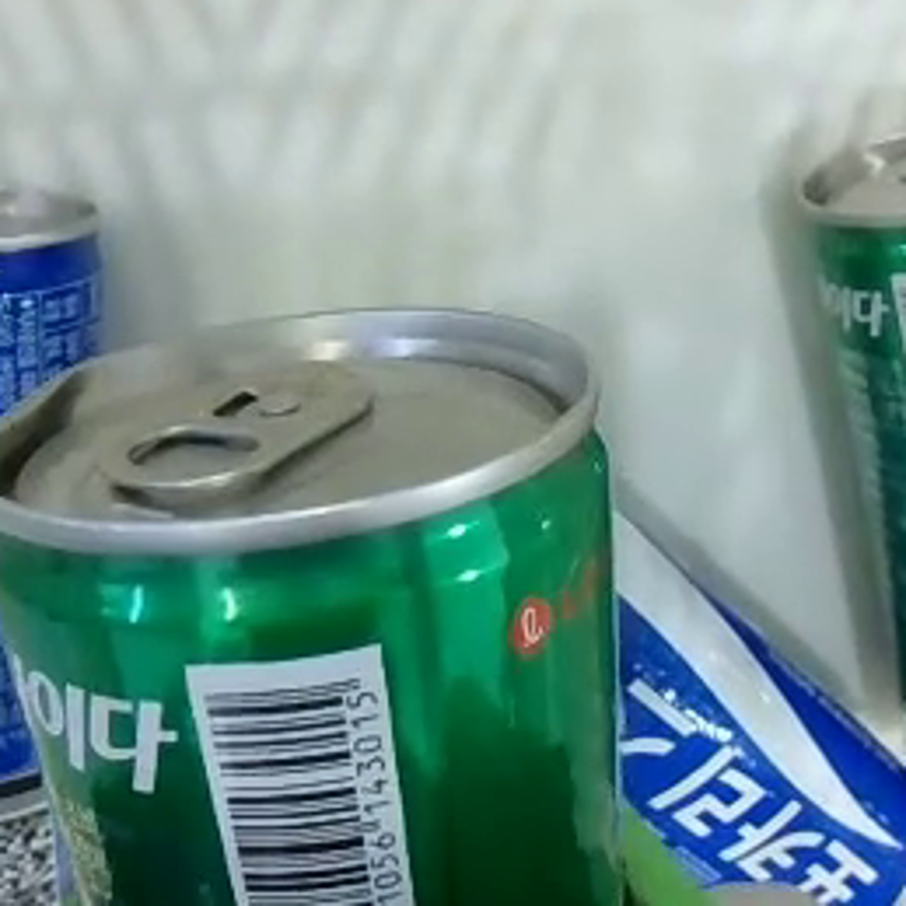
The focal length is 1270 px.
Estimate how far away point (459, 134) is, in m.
0.210
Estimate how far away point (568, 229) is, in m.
0.218
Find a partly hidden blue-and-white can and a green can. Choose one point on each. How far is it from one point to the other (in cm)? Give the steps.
Partly hidden blue-and-white can: at (753, 771), depth: about 20.7 cm
Green can: at (302, 550), depth: about 9.2 cm
Difference across the image: about 8.8 cm
Depth difference = 20.7 - 9.2 = 11.5 cm
Straight-line distance = sqrt(difference across the image^2 + depth difference^2) = sqrt(8.8^2 + 11.5^2) = 14.5 cm
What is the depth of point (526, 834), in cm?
10.4
